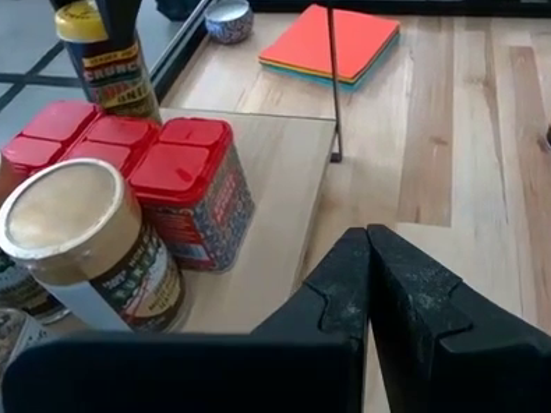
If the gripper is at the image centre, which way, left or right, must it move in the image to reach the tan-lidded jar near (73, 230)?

Left

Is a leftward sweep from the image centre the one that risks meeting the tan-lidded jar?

Yes

